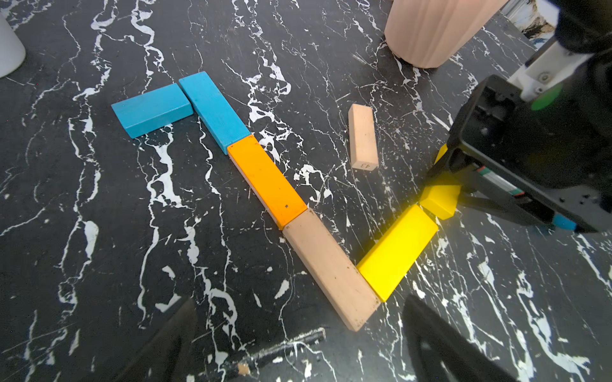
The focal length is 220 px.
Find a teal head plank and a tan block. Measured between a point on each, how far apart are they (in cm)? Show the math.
Teal head plank: pixel (228, 130), depth ≈ 20.4 cm
Tan block: pixel (349, 293), depth ≈ 16.4 cm
Gap across the image ≈ 16.4 cm
Depth gap = 20.4 - 16.4 = 4.0 cm
Straight-line distance = √(gap across the image² + depth gap²) = √(16.4² + 4.0²) = 16.9 cm
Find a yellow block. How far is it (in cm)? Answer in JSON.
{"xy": [387, 261], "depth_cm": 17.8}
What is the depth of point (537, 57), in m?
0.16
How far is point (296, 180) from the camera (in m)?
0.21
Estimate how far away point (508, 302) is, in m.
0.20
